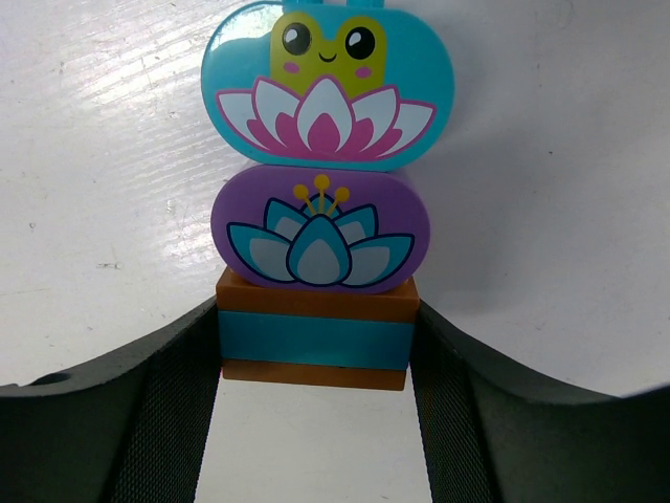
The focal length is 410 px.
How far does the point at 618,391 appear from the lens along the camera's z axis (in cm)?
17.6

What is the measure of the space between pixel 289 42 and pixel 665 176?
131 mm

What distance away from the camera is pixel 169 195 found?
0.486ft

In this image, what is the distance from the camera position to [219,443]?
205 mm

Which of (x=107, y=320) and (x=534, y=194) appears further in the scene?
(x=107, y=320)

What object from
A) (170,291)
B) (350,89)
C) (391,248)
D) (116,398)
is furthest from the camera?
(170,291)

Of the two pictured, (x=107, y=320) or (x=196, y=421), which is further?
(x=107, y=320)

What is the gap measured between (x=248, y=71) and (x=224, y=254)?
0.167 feet

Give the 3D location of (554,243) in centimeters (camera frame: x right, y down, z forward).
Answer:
(8.0, -0.4, 14.8)

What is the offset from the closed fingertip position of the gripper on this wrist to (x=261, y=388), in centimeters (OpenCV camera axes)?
(-2.7, 4.4, 3.8)

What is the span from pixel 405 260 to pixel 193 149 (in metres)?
0.082

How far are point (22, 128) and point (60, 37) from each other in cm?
3.5

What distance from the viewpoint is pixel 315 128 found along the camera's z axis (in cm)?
10.0

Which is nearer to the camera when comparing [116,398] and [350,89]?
[116,398]

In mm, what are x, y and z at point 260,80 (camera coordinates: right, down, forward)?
(-17, -40, 94)

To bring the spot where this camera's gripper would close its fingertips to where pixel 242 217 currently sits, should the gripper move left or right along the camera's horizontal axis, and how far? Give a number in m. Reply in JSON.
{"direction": "left", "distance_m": 0.019}

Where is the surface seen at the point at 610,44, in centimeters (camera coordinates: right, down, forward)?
(8.2, -6.2, 12.0)

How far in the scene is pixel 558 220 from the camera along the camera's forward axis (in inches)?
5.68

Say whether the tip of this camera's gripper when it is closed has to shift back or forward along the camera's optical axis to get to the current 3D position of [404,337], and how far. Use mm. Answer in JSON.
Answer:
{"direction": "back", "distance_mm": 19}

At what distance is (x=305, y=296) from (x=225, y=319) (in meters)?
0.027

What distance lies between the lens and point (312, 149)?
0.103 meters

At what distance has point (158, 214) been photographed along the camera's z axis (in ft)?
0.498

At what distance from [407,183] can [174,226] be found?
9.1cm

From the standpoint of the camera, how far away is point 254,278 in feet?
0.403

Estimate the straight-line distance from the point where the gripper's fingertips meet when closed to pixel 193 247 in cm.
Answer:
5.3

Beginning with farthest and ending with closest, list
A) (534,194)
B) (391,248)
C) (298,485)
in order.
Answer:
(298,485) > (534,194) > (391,248)

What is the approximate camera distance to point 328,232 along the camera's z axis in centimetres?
11.4
